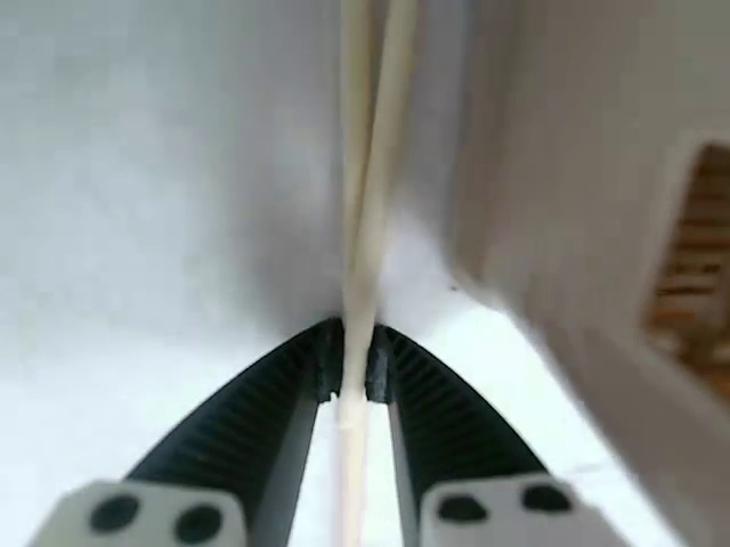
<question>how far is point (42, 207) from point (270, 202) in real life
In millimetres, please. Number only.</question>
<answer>55</answer>
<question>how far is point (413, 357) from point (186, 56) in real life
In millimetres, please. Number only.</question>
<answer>86</answer>
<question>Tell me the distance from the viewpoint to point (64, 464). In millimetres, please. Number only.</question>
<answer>159</answer>
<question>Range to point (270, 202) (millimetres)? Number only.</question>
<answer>133</answer>
